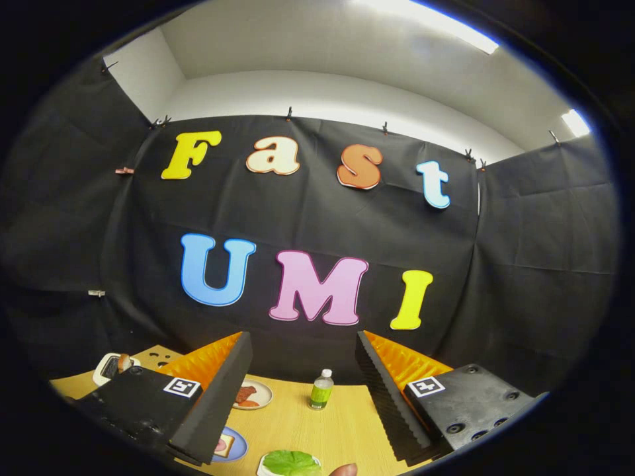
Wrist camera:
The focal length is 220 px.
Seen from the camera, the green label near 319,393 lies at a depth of 493 mm.
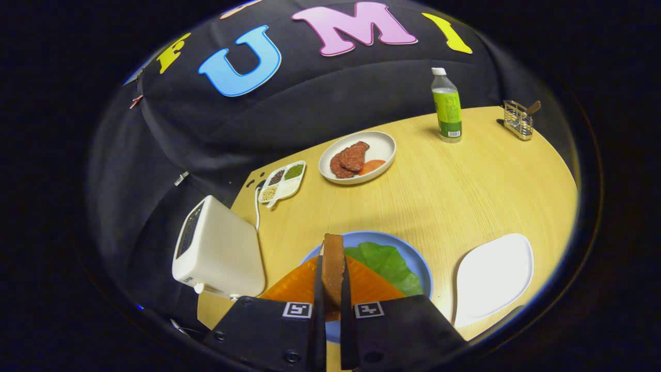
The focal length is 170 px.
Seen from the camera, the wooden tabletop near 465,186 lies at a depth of 242 mm.
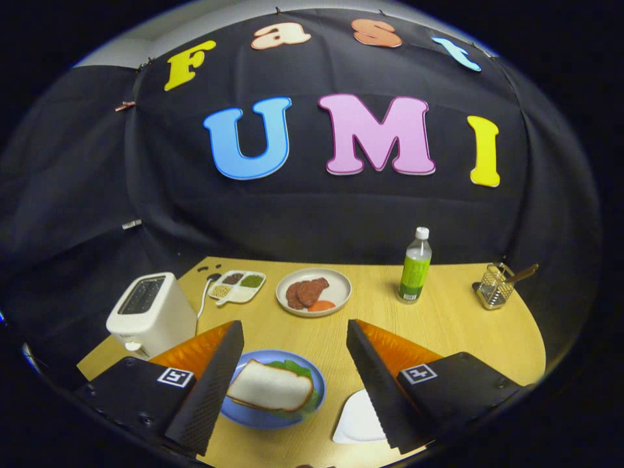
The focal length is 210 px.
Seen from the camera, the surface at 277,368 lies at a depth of 297 mm.
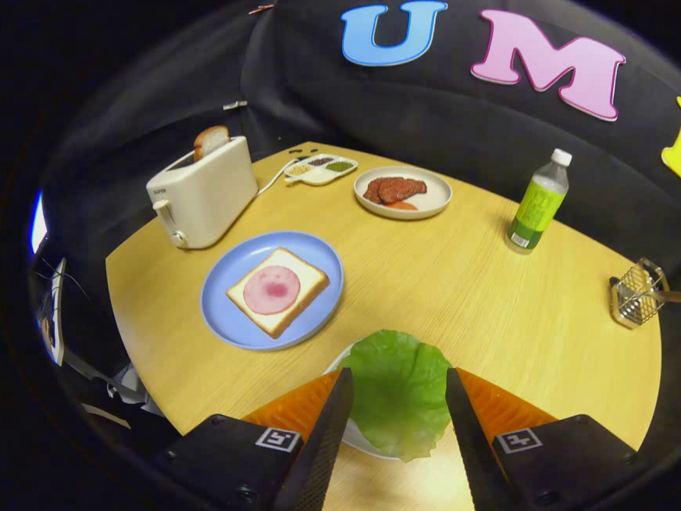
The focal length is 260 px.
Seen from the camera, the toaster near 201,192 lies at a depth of 364 mm.
